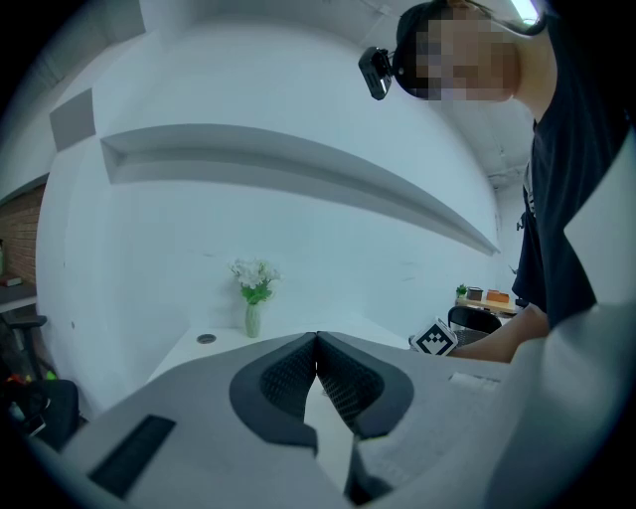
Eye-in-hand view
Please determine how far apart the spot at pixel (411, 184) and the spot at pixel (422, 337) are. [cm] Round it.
77 cm
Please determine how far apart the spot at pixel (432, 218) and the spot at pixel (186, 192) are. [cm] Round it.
151 cm
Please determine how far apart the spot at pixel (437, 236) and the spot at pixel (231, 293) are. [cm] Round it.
143 cm
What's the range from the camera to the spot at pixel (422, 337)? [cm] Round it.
23 cm
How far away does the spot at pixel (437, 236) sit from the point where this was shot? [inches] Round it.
40 in
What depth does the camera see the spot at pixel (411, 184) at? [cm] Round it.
68 cm
